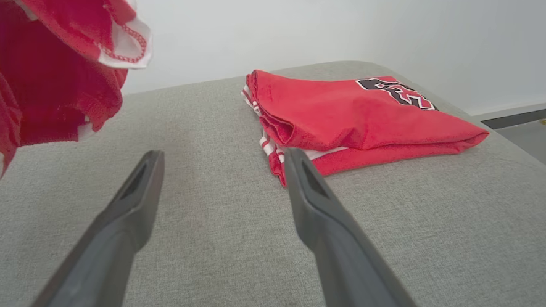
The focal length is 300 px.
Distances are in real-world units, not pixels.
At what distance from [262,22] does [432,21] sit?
391 millimetres

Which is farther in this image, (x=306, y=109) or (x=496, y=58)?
(x=496, y=58)

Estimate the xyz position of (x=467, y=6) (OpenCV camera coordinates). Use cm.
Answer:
(43.3, -33.0, 71.7)

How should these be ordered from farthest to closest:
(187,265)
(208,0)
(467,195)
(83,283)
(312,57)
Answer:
(312,57) → (208,0) → (467,195) → (187,265) → (83,283)

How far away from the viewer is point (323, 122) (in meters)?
0.289

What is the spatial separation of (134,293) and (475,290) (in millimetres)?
226

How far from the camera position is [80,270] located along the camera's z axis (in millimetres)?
59

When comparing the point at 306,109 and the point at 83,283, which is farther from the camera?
the point at 306,109

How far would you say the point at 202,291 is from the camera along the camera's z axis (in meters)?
0.201

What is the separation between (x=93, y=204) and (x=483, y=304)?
0.987 ft

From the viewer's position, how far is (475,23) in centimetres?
74.6

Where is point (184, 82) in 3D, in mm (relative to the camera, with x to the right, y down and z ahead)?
(-197, -159, 656)

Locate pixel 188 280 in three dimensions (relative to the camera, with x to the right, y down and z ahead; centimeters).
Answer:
(-5.9, 8.9, 20.7)

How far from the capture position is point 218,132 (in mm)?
346

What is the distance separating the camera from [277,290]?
20.5cm

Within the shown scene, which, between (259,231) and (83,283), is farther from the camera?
(259,231)

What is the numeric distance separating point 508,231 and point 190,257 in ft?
0.785

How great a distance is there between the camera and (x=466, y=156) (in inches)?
12.46

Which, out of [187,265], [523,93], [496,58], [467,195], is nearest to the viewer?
[187,265]

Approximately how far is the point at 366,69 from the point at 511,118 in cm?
66.1

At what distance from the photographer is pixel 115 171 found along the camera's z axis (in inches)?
11.42

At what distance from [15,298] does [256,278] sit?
0.570ft

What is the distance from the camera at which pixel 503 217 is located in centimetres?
25.7
